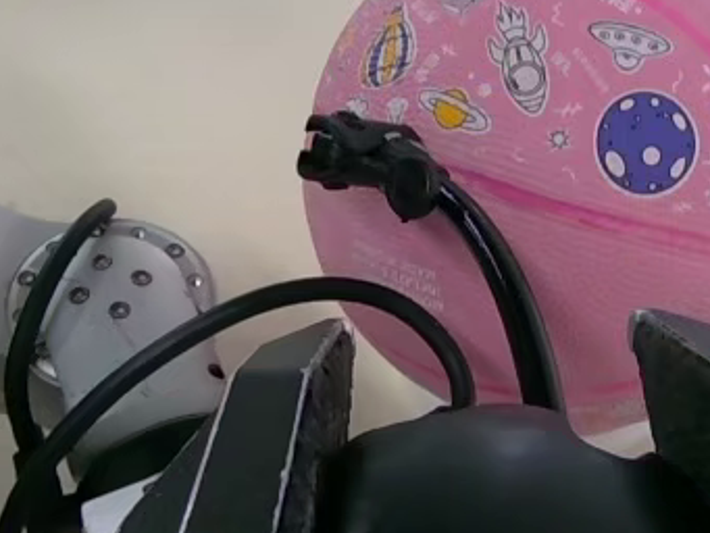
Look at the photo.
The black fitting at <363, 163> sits 19.5 centimetres from the camera.
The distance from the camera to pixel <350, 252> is 24.1 centimetres.
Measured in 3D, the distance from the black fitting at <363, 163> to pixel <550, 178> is 4.8 centimetres.
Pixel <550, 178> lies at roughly 20.4 centimetres from the camera.
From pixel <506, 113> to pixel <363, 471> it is 14.7 centimetres.
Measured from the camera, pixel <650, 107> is 20.5 centimetres away.
